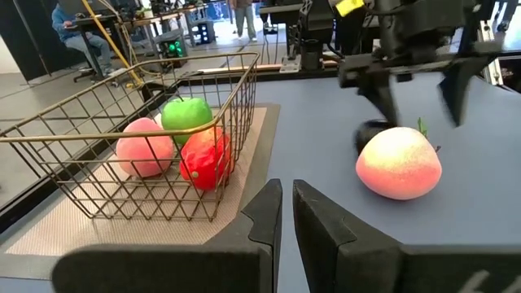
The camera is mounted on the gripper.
The forward distance from the fingertips along the tool axis to the green apple at pixel x=187, y=111 is 31.0cm.
The side-to-side move that centers the gripper on the green apple at pixel x=187, y=111 is 12.8cm left.
